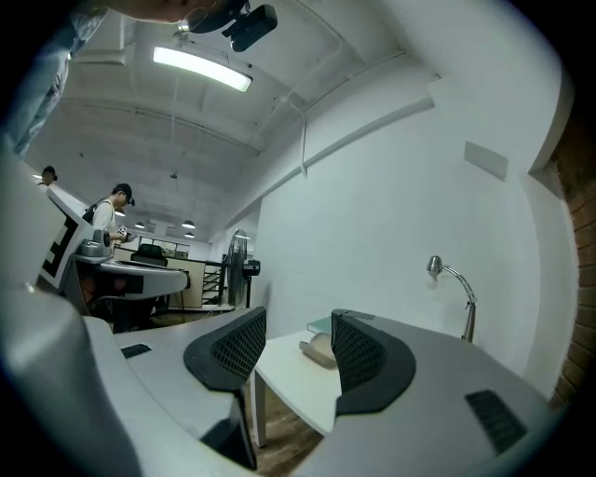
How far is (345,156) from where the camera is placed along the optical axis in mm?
1033

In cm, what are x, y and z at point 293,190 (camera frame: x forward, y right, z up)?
(151.0, -4.7, 53.3)

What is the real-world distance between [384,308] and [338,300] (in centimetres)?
28.8

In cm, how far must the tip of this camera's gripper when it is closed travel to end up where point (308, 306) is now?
101.6

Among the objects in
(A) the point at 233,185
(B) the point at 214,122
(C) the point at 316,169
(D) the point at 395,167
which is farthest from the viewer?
(A) the point at 233,185

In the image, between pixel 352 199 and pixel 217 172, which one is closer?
pixel 352 199

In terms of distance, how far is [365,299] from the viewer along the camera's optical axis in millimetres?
703

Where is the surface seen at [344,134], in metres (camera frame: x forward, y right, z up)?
(1.003, 0.391, 0.883)

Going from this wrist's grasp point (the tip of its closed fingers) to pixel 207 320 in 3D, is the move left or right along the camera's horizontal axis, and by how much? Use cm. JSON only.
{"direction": "left", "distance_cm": 5.1}

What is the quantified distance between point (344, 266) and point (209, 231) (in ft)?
23.139

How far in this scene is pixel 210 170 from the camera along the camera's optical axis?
10.752ft

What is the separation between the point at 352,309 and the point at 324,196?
34.14 inches

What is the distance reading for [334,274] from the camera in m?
0.900

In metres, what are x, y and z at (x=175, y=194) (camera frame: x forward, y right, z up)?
(4.092, -4.515, 1.638)

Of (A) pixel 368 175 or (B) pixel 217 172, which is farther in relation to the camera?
(B) pixel 217 172

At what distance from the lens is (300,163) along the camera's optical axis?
1.405m

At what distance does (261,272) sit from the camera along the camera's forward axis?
66.68 inches

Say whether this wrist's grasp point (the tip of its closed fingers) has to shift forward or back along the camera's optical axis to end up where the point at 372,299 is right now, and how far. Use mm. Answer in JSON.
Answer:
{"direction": "forward", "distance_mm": 565}

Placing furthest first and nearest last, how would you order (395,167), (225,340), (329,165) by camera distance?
(329,165)
(395,167)
(225,340)

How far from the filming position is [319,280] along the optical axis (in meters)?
0.983

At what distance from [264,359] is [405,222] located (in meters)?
0.874

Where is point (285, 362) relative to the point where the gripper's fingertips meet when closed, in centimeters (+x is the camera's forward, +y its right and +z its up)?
(27.8, -3.6, -36.9)

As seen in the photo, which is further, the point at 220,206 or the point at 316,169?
the point at 220,206

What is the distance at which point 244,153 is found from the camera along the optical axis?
2.862 meters

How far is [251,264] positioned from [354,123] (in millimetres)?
1592

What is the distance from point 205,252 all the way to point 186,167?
4.294m

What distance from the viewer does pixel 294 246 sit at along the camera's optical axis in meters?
1.288
